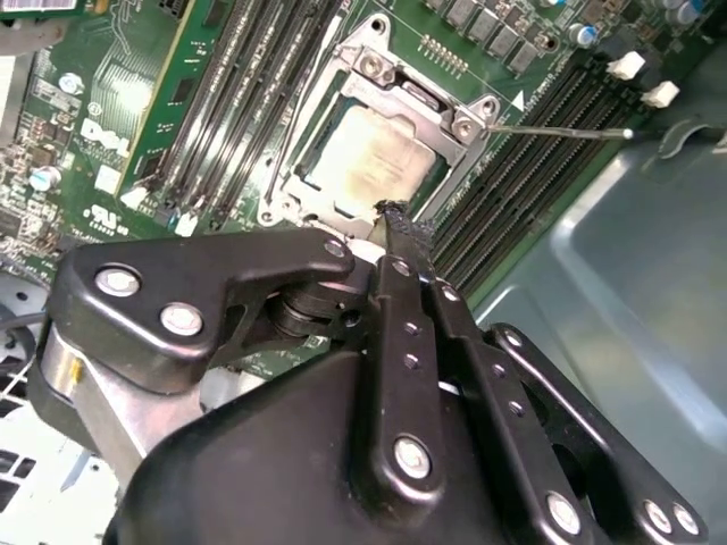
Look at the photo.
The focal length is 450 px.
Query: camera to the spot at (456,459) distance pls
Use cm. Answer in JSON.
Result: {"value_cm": 7.6}
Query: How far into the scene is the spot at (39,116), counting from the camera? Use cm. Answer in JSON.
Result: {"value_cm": 18.4}
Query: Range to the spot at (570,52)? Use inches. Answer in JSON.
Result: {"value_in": 7.0}
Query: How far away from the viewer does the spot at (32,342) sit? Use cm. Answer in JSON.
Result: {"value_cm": 23.1}
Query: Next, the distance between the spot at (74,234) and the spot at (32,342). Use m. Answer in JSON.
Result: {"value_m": 0.067}
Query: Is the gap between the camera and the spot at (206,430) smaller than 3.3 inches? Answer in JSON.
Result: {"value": true}
